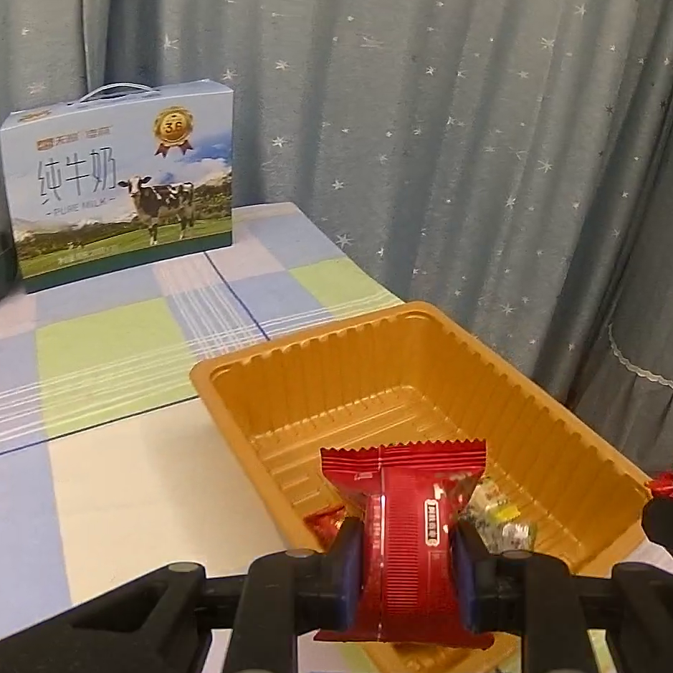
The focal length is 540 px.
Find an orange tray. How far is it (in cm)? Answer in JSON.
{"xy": [403, 372], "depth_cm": 46.1}
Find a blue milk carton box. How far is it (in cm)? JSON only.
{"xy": [112, 181], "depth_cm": 49.3}
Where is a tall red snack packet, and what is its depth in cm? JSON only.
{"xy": [411, 492], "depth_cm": 14.3}
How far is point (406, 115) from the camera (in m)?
0.849
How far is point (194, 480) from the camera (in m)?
0.357
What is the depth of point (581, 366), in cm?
158.0
